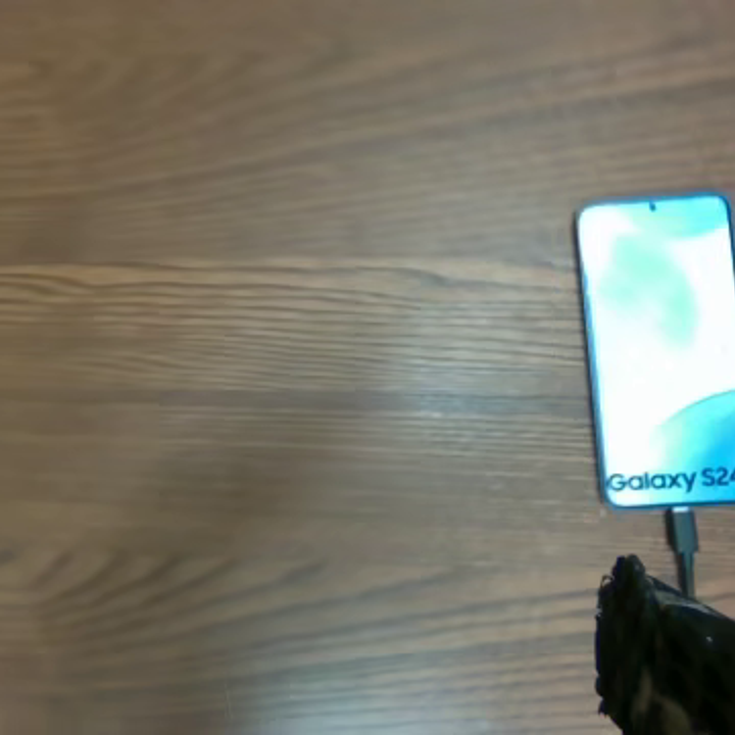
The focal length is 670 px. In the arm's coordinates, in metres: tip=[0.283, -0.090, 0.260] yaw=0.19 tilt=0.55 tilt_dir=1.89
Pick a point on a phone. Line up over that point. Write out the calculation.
Phone: at (654, 243)
Spot straight below the gripper: (327, 475)
Error right in the picture ≈ 0.168 m
Error up in the picture ≈ 0.121 m
Picture right, in the arm's axes = (cos(yaw), sin(yaw)) = (cos(0.19), sin(0.19)) = (0.982, 0.189)
Picture up, in the arm's axes = (-sin(yaw), cos(yaw)) = (-0.189, 0.982)
Move = error right × picture right + error up × picture up = 0.168 × (0.982, 0.189) + 0.121 × (-0.189, 0.982) = (0.142, 0.151) m
Goal = tip + move = (0.283, -0.090) + (0.142, 0.151) = (0.425, 0.061) m
Distance to move = √(0.142² + 0.151²) = 0.207 m
Lined up before moving (within 0.02 m)? 0.207 ≥ 0.02, so no
